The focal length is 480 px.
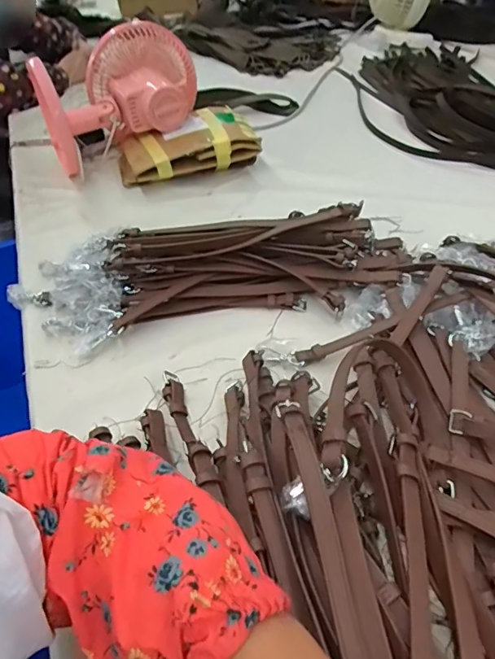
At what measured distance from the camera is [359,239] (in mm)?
626

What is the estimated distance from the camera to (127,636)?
9.61 inches

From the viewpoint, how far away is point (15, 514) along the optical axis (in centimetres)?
25.3

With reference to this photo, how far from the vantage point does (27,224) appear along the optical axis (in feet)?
2.574

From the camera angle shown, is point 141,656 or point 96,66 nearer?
point 141,656

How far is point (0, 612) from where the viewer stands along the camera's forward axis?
0.730 feet

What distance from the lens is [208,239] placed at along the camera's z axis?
622 mm

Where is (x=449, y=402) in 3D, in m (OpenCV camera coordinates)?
(0.198, 0.071, 0.473)

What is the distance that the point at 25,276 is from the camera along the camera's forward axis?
0.678m

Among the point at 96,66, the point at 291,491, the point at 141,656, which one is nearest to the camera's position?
the point at 141,656

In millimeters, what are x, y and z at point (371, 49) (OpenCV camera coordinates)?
(349, -788, 1355)

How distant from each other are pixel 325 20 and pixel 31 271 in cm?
131.8

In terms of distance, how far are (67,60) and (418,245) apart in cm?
107.3

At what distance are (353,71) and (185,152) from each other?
2.223 feet

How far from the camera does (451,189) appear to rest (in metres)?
0.804

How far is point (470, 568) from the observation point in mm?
364

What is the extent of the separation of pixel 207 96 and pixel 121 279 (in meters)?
0.744

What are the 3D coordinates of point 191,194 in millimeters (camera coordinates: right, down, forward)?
(-96, -234, 833)

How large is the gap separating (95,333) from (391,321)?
0.343 m

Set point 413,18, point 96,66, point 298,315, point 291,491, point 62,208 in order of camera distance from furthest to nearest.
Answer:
point 413,18 > point 96,66 > point 62,208 > point 298,315 > point 291,491

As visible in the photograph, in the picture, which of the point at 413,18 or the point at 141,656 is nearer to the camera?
the point at 141,656

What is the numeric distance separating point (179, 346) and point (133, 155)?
46.8 cm

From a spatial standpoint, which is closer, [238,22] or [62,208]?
[62,208]
